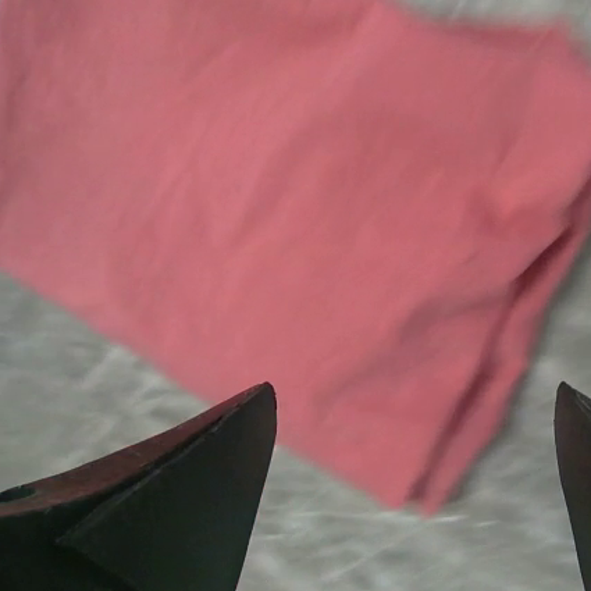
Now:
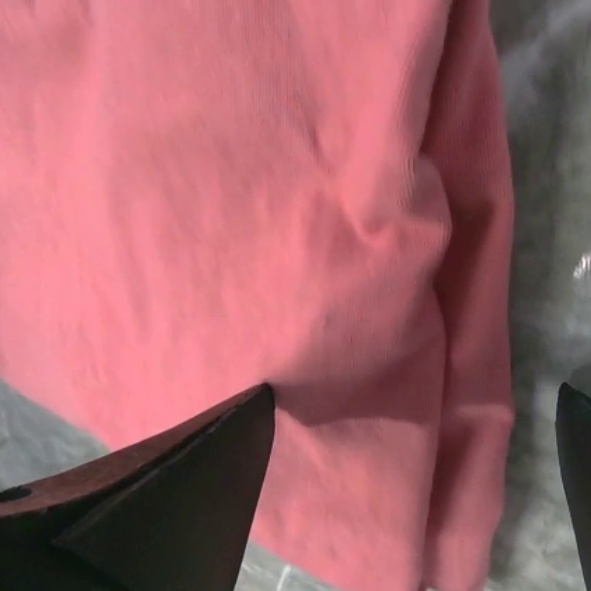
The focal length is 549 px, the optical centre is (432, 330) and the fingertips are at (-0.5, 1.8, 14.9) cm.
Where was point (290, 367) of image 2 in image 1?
[412, 288]
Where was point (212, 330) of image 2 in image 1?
[333, 251]
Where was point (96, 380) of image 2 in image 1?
[146, 269]
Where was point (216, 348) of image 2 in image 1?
[329, 265]
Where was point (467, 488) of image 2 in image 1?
[479, 410]
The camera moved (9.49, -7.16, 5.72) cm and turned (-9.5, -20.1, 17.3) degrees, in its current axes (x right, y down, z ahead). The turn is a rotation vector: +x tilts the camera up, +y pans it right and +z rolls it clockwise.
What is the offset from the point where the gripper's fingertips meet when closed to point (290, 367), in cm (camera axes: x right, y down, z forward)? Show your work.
Match in image 1: (412, 288)
Lens distortion: small
With the camera's turn undone = (412, 288) rotated by (9.5, 20.1, -17.3) degrees = (583, 169)
Parallax in x = 583 - 290 = 293 px
Pixels from centre = 583 - 432 = 151 px
Depth = (focal length * move right - pixels from centre * move ahead) / parallax = (549 * 9.49 - 151 * 5.72) / 293 = (5210.01 - 863.72) / 293 = 4346.29 / 293 = 14.8 cm
Right of the camera = (x - centre x) * depth / focal length = (290 - 432) * 14.8 / 549 = -3.8 cm
Down from the camera = (y - centre y) * depth / focal length = (367 - 330) * 14.8 / 549 = 1.0 cm
Offset = (right, down, depth) - fingertips = (-3.8, 1.0, 14.8) - (-0.5, 1.8, 14.9) = (-3.3, -0.8, -0.1) cm
Between the fingers? maybe
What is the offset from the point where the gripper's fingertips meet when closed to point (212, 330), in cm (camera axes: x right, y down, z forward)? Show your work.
Match in image 1: (333, 251)
Lens distortion: small
With the camera's turn undone = (333, 251) rotated by (9.5, 20.1, -17.3) degrees = (491, 162)
Parallax in x = 491 - 212 = 279 px
Pixels from centre = 491 - 432 = 59 px
Depth = (focal length * move right - pixels from centre * move ahead) / parallax = (549 * 9.49 - 59 * 5.72) / 279 = (5210.01 - 337.48) / 279 = 4872.53 / 279 = 17.5 cm
Right of the camera = (x - centre x) * depth / focal length = (212 - 432) * 17.5 / 549 = -7.0 cm
Down from the camera = (y - centre y) * depth / focal length = (330 - 330) * 17.5 / 549 = 0.0 cm
Offset = (right, down, depth) - fingertips = (-7.0, 0.0, 17.5) - (-0.5, 1.8, 14.9) = (-6.5, -1.8, 2.6) cm
Between the fingers? no
